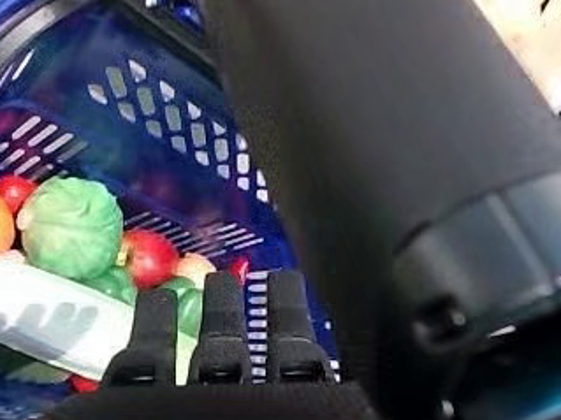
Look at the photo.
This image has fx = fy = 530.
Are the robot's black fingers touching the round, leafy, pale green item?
No, they aren't

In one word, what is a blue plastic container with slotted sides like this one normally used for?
Carrying

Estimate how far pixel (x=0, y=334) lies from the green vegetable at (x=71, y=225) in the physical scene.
Roughly 0.113m in a straight line.

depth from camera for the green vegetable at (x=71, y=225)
Roughly 0.498m.

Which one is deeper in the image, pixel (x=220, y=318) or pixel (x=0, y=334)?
Pixel (x=0, y=334) is farther.

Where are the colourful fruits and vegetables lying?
They are lying inside a blue plastic basket with slotted sides.

